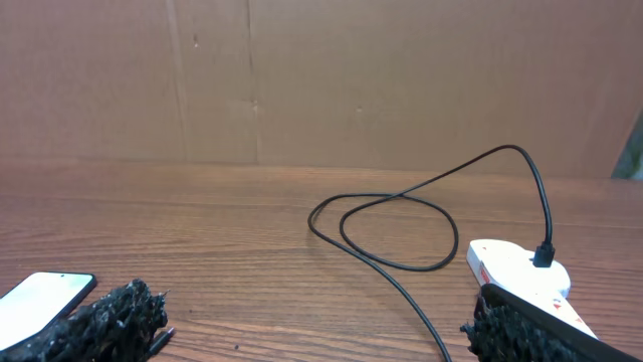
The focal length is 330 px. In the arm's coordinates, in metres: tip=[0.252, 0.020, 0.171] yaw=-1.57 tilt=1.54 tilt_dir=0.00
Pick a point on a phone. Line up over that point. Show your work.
Phone: pixel (47, 295)
Spot straight below the gripper: below the image
Error right in the image ≈ -0.274 m
Error up in the image ≈ 0.170 m
Image right, in the arm's axes = (cos(yaw), sin(yaw)) = (cos(-1.57), sin(-1.57)) = (0.001, -1.000)
Image up, in the arm's axes = (-sin(yaw), cos(yaw)) = (1.000, 0.001)
Move = error right × image right + error up × image up = -0.274 × (0.001, -1.000) + 0.170 × (1.000, 0.001) = (0.170, 0.274) m
Target = tip + move = (0.252, 0.020) + (0.170, 0.274) = (0.422, 0.294) m
Distance to move = √(0.170² + 0.274²) = 0.322 m
Lined up before moving (within 0.02 m)? 0.322 ≥ 0.02, so no
